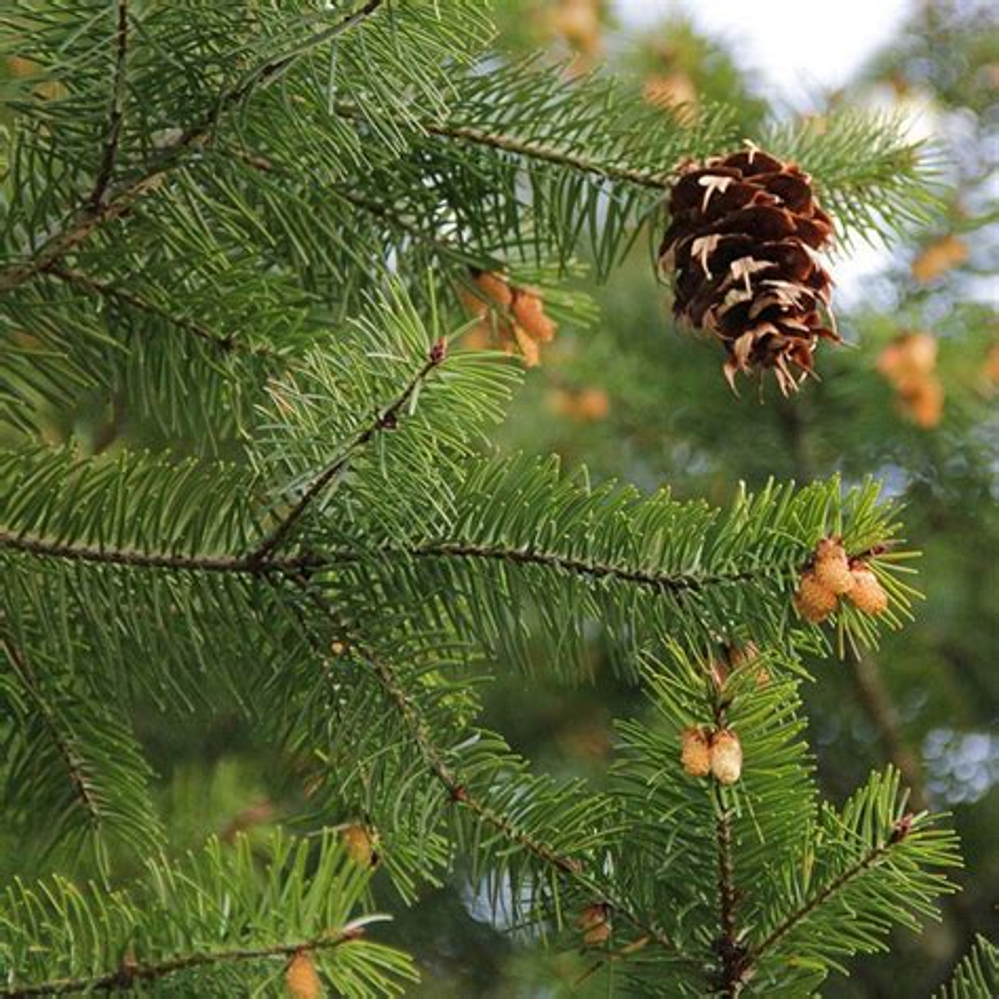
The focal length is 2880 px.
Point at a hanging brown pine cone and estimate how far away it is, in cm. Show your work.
Location: (751, 262)
Opposite edges: (721, 157), (787, 393)
Span in the image = √((787 − 721)² + (393 − 157)²) = 245 px
Physical span ≈ 6.3 cm
Distance from the camera = focal length × physical span ÷ span in the image = 2880 × 6.3 ÷ 245 = 74.1 cm
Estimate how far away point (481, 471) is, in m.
0.685
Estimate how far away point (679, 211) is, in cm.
76.0
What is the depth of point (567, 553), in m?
0.681
